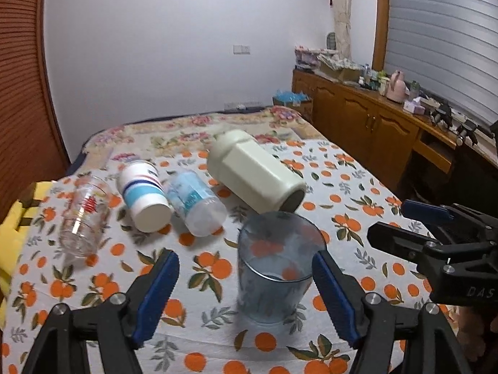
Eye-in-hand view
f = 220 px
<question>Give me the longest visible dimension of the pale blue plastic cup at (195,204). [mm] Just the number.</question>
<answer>95</answer>
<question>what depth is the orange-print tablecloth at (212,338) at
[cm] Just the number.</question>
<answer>18.1</answer>
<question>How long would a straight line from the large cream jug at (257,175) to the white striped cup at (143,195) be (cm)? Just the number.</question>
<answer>14.8</answer>
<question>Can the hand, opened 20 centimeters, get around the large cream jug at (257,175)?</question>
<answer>Yes.</answer>
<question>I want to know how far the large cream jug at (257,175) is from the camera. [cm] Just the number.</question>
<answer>28.3</answer>
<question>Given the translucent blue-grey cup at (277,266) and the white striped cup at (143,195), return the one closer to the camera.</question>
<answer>translucent blue-grey cup</answer>
